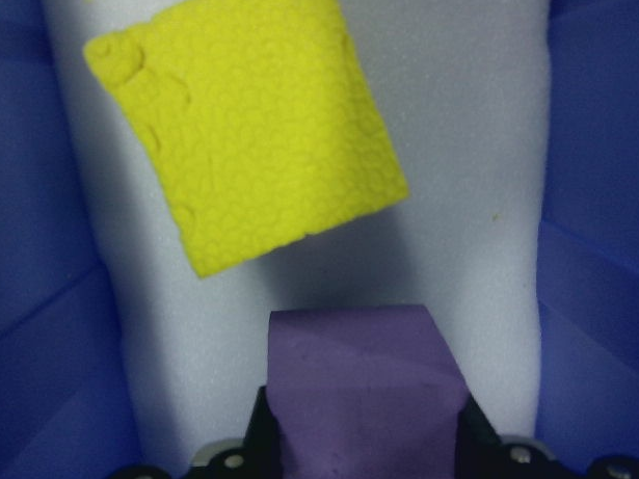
Compare the depth of the spot at column 302, row 394 and the spot at column 438, row 249; which is closer to the camera?
[A] the spot at column 302, row 394
[B] the spot at column 438, row 249
[A] the spot at column 302, row 394
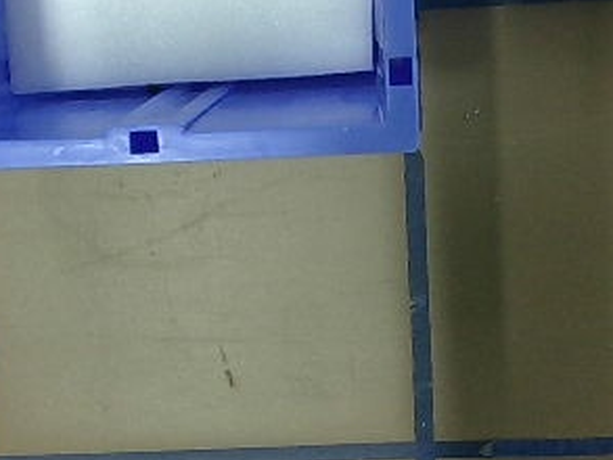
Compare the depth of the spot at column 168, row 49 and the spot at column 128, row 300; which is closer to the camera?
[A] the spot at column 128, row 300
[B] the spot at column 168, row 49
[B] the spot at column 168, row 49
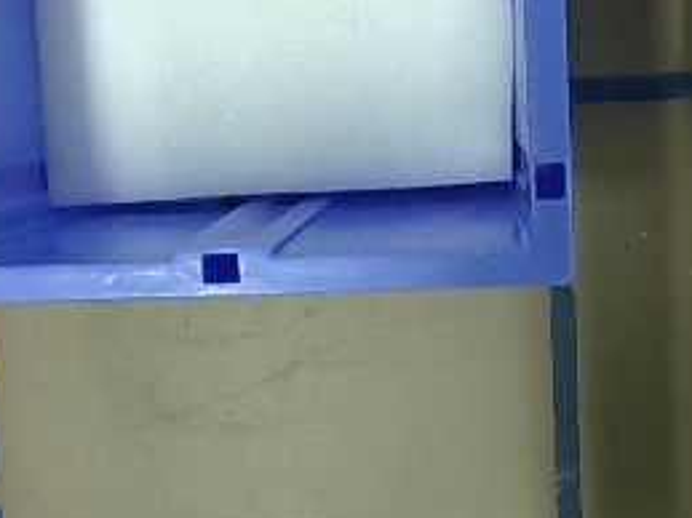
Compare the depth of the spot at column 217, row 257 and the spot at column 183, row 145; which is closer to the camera?
[A] the spot at column 183, row 145
[B] the spot at column 217, row 257
[B] the spot at column 217, row 257
